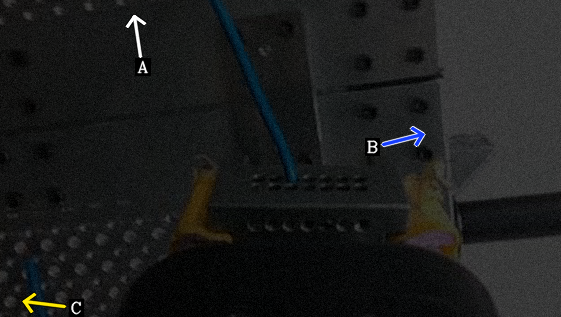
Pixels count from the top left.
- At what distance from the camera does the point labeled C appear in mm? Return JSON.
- {"answer_mm": 394}
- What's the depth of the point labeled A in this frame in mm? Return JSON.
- {"answer_mm": 345}
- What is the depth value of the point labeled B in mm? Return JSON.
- {"answer_mm": 341}
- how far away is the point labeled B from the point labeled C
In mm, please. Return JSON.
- {"answer_mm": 303}
